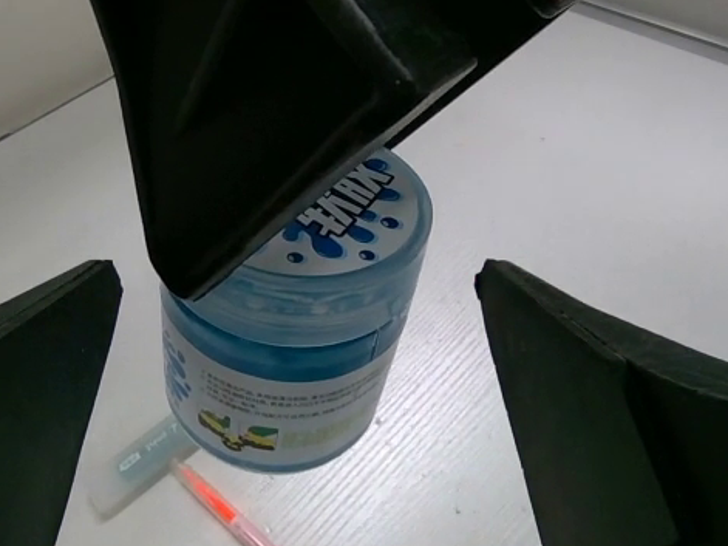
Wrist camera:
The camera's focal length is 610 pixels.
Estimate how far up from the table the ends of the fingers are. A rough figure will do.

225 mm

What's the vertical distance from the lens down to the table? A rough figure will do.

344 mm

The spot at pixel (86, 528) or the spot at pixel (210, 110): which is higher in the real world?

the spot at pixel (210, 110)

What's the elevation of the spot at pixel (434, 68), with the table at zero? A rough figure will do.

306 mm

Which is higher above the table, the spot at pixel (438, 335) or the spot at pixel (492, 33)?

the spot at pixel (492, 33)

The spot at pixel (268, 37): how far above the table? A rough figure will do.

302 mm

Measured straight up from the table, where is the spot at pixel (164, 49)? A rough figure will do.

296 mm

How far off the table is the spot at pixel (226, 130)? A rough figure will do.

288 mm

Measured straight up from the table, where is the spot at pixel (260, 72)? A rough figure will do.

297 mm

